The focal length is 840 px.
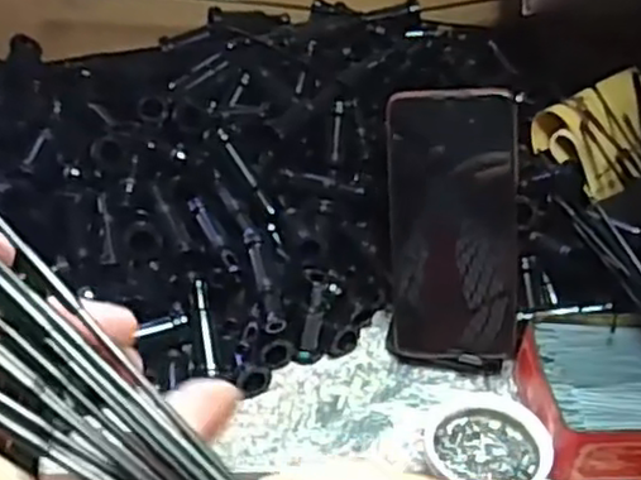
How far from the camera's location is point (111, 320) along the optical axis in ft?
0.856

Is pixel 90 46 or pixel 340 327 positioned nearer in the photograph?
pixel 340 327

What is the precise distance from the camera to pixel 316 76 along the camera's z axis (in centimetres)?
67.3

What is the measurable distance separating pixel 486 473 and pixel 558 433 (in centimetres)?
4.8

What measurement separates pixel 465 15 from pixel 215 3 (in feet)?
0.735

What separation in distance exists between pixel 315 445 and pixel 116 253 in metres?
0.178

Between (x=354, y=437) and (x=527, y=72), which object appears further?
(x=527, y=72)

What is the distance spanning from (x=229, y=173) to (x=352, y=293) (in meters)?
0.119

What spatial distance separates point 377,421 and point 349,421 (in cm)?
1.8

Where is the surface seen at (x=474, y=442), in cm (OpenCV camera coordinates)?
(9.4, 12.3, 49.8)

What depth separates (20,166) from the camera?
0.573m

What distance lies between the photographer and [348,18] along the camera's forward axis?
696 mm

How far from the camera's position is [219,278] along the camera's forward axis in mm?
556

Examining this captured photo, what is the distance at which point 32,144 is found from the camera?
615 mm

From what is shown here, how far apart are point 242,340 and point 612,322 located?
0.786 ft

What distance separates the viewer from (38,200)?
1.874 feet

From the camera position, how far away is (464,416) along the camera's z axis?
1.659 feet

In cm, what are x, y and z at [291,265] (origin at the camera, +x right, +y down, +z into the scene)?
(-1.9, 1.8, 56.2)

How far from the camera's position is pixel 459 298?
107.2 centimetres

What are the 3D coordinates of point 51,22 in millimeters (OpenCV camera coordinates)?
(-224, -181, 738)
